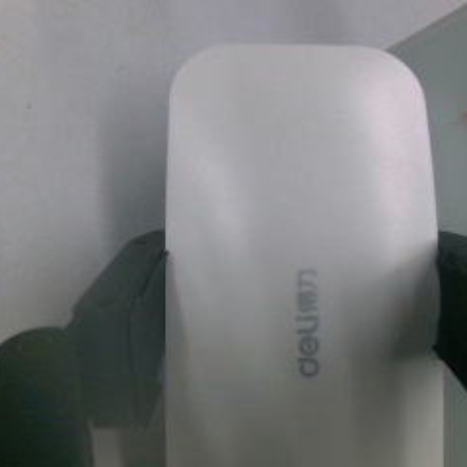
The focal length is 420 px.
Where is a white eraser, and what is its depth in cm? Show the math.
Location: (304, 376)
Endpoints: (170, 256), (434, 256)
Span in pixels = 434 - 170 = 264 px
Physical span: about 5.0 cm
Depth = focal length * physical span / span in pixels = 420 * 5.0 / 264 = 8.0 cm
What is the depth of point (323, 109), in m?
0.085
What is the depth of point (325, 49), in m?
0.088
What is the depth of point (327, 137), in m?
0.084
